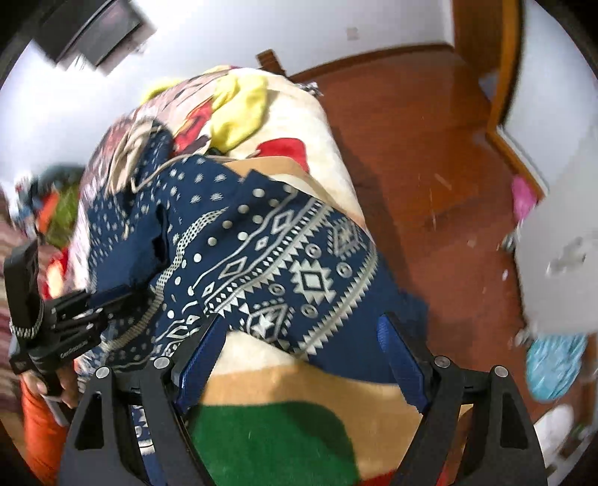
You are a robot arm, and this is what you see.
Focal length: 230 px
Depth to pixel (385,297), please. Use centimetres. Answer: 17.9 centimetres
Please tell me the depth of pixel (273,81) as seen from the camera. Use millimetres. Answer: 429 millimetres
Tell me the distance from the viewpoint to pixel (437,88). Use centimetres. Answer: 89.3 centimetres
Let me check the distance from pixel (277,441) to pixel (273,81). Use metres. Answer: 0.614 metres
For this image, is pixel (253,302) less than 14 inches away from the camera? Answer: yes
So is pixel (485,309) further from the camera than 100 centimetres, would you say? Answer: no
